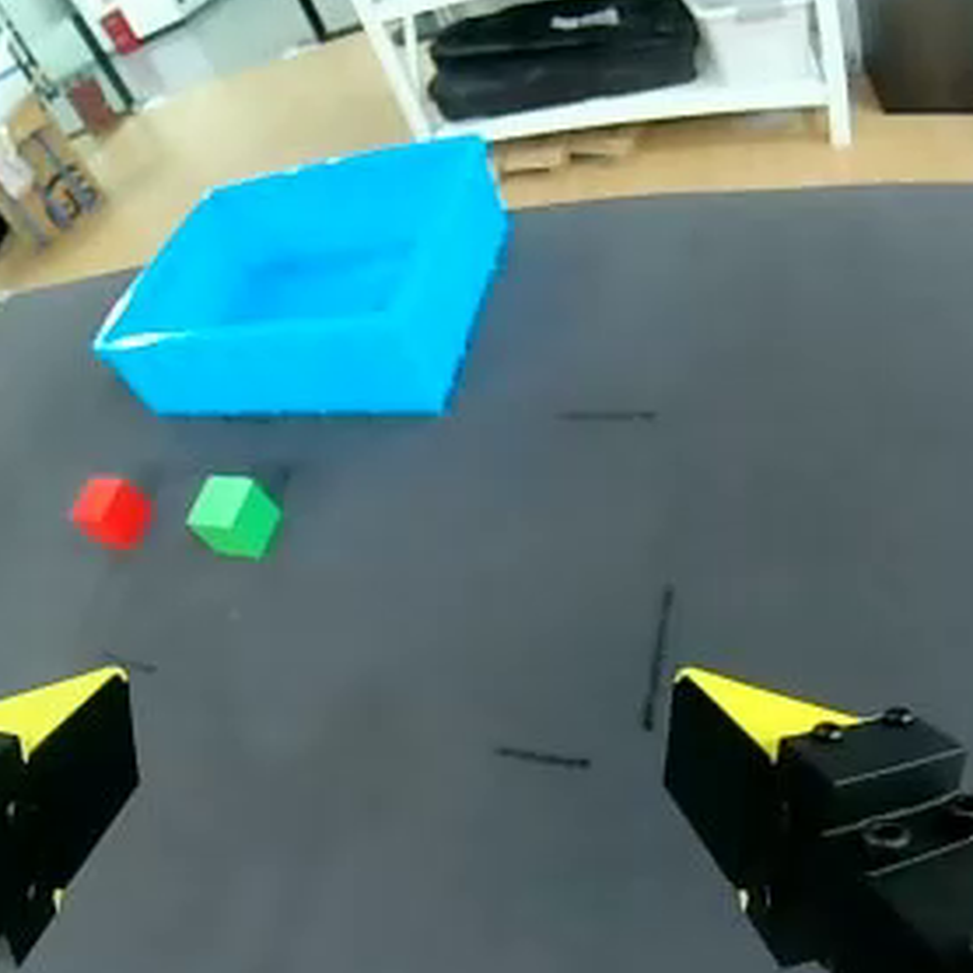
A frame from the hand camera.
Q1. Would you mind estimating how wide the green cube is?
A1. About 44 millimetres, judging by the image.

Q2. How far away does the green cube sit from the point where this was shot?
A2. Close to 355 millimetres.

